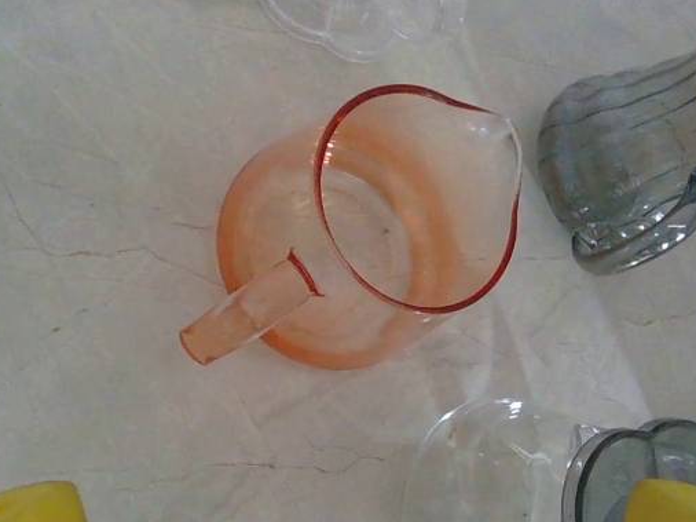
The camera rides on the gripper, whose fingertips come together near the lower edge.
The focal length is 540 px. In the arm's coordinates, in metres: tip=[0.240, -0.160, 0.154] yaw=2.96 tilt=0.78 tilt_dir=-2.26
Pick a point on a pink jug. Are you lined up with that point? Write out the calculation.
Pink jug: at (358, 236)
Where the gripper would land if lowered straight down: (203, 458)
Offset right in the picture ≈ 0.066 m
Offset up in the picture ≈ 0.100 m
Picture right, in the arm's axes = (cos(yaw), sin(yaw)) = (cos(2.96), sin(2.96)) = (-0.984, 0.181)
Picture up, in the arm's axes = (-sin(yaw), cos(yaw)) = (-0.181, -0.984)
Move = offset right × picture right + offset up × picture up = 0.066 × (-0.984, 0.181) + 0.100 × (-0.181, -0.984) = (-0.083, -0.086) m
Target = tip + move = (0.240, -0.160) + (-0.083, -0.086) = (0.157, -0.246) m
Distance to move = √((-0.083)² + (-0.086)²) = 0.120 m
Lined up (within 0.02 m)? 0.120 ≥ 0.02, so no
